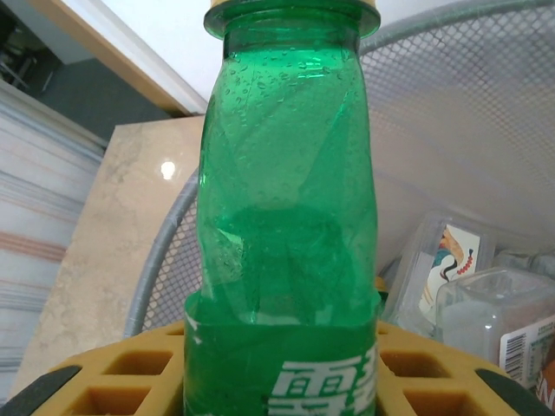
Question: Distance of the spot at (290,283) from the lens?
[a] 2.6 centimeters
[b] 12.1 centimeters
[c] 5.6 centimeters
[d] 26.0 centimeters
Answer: [c]

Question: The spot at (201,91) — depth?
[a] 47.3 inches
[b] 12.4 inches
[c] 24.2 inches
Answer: [c]

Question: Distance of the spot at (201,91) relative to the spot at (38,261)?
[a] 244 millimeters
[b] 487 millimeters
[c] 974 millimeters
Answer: [b]

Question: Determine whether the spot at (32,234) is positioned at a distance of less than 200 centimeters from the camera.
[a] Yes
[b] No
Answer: [a]

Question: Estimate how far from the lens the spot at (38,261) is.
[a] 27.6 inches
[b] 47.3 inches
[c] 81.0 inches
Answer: [a]

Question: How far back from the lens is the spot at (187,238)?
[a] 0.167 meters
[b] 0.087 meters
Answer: [a]

